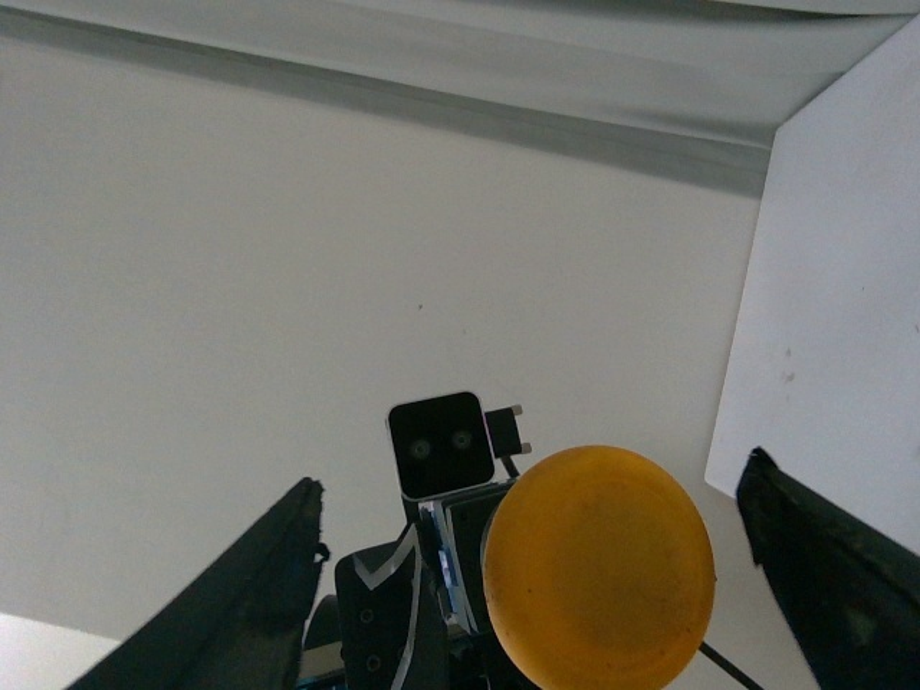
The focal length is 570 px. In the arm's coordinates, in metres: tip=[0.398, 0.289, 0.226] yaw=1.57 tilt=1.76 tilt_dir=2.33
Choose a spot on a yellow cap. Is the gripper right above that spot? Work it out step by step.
Yellow cap: at (597, 568)
Going straight down, the gripper lands at: (516, 483)
Offset right in the picture: about -0.010 m, ignoring height (the point only appears right of the landing spot because of the viewpoint)
Offset up in the picture: about -0.009 m
Picture right, in the arm's axes = (cos(yaw), sin(yaw)) = (cos(1.57), sin(1.57)) = (0.001, 1.000)
Picture up, in the arm's axes = (-sin(yaw), cos(yaw)) = (-1.000, 0.001)
Move = offset right * picture right + offset up * picture up = -0.010 * (0.001, 1.000) + (-0.009) * (-1.000, 0.001) = (0.009, -0.010) m
Target = tip + move = (0.398, 0.289) + (0.009, -0.010) = (0.407, 0.279) m
Length of the move = sqrt(0.009^2 + (-0.010)^2) = 0.013 m
Lined up (within 0.02 m)? 0.013 < 0.02, so yes
